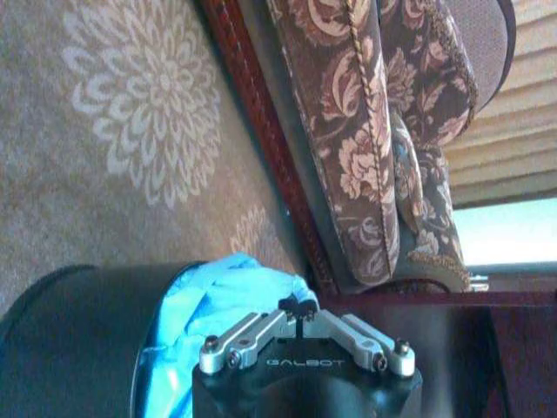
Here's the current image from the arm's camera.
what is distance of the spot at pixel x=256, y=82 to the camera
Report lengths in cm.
79.9cm.
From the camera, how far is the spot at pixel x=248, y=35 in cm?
73.1cm.
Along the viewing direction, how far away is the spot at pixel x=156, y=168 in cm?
62.7cm.
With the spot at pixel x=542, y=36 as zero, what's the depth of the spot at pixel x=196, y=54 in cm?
-117.5cm.
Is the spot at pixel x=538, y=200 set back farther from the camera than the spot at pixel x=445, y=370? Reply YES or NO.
YES.
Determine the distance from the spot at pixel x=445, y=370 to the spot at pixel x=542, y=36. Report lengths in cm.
227.6cm.
